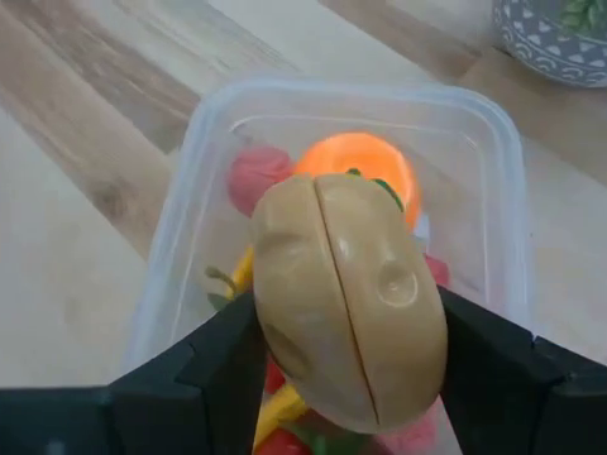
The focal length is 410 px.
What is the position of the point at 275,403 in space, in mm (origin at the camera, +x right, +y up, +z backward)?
(-10, -64, -148)

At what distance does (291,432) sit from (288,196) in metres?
0.10

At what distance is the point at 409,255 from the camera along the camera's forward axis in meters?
0.08

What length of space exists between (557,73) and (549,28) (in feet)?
0.10

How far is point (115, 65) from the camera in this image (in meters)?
0.24

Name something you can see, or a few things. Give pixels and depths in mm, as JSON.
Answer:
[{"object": "tan toy potato", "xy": [347, 300], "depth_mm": 71}]

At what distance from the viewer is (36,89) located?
0.784 ft

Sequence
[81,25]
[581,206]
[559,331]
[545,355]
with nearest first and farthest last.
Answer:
[545,355] < [559,331] < [581,206] < [81,25]

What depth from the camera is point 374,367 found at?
7.3cm

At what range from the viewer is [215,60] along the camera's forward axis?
23.9cm

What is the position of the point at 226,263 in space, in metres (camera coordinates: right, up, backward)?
(-0.036, -0.017, -0.193)

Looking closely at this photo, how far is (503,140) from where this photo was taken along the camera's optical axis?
0.484 ft

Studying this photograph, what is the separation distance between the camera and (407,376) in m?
0.07

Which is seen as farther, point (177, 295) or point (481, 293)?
point (481, 293)

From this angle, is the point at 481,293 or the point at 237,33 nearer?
the point at 481,293

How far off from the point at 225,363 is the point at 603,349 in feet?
0.57

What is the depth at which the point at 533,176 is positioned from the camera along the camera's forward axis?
7.86 inches

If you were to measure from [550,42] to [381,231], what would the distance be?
16.8 cm
